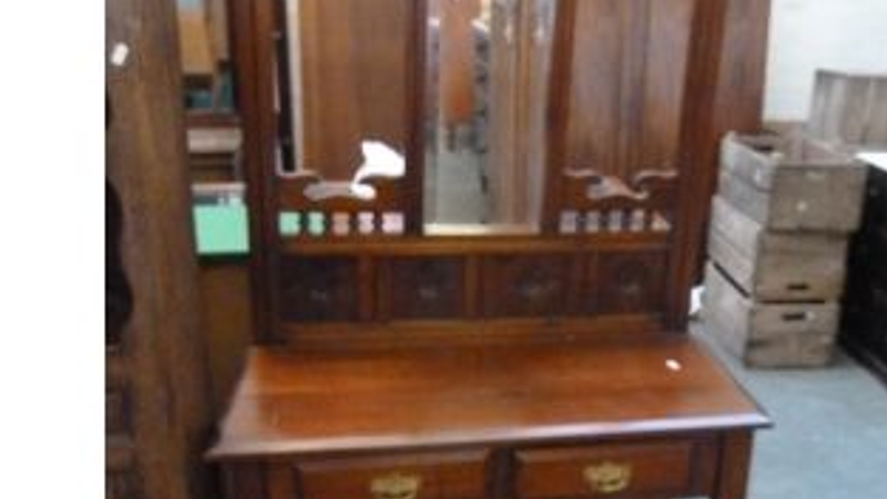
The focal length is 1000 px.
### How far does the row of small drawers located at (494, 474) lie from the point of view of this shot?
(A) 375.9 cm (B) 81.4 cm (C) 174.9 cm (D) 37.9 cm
C

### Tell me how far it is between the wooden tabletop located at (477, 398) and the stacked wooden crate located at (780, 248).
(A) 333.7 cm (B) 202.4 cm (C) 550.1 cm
B

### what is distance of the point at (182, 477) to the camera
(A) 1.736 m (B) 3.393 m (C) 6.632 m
A

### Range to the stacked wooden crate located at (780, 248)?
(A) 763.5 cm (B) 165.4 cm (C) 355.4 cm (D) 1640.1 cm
C

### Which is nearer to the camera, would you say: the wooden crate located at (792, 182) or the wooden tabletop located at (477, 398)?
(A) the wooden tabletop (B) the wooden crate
A

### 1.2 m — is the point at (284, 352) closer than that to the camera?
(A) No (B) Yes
A

